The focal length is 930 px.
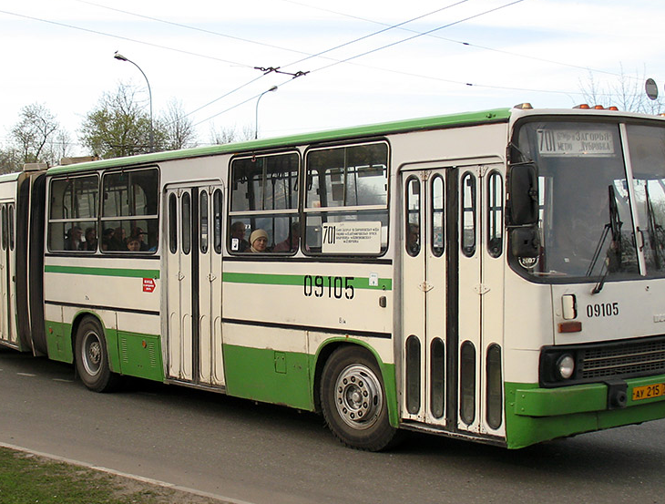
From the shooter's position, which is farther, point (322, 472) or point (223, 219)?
point (223, 219)

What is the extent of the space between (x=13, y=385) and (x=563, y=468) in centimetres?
807

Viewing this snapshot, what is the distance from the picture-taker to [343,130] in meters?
8.87

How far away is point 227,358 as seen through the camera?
10.1 meters

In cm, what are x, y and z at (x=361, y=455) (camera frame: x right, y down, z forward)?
(26, 186, 851)

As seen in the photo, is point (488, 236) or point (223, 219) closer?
point (488, 236)

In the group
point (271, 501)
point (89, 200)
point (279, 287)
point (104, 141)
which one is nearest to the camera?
point (271, 501)

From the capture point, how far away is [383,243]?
833 cm

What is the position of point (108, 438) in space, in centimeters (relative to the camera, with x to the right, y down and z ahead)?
(-225, 188, 930)

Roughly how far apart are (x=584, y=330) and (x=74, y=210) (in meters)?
8.14

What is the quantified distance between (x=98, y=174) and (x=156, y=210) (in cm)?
173

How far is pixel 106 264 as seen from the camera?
12217 mm

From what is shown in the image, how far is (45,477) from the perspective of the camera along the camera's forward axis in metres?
6.97

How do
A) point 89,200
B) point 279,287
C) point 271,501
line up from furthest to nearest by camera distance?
point 89,200, point 279,287, point 271,501

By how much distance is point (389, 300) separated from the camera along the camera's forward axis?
8245mm

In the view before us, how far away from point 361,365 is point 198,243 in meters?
2.91

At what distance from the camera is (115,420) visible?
34.1 feet

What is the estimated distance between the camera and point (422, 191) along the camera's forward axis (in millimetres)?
8042

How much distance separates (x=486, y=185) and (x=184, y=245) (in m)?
4.43

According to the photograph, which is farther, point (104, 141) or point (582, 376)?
point (104, 141)

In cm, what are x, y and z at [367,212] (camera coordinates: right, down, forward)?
(32, -35, 851)

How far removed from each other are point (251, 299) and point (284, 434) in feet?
4.74

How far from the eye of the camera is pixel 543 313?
23.3 ft
